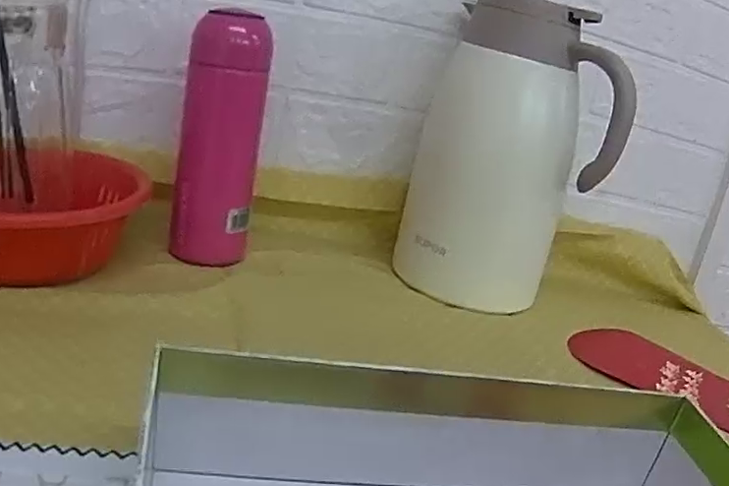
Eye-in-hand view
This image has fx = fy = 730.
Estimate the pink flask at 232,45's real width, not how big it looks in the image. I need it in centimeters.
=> 5.9 centimeters
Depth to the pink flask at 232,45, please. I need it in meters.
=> 0.492 meters
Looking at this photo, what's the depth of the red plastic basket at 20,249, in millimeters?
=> 454 millimeters
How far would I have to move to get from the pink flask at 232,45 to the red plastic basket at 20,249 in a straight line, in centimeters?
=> 20.7 centimeters
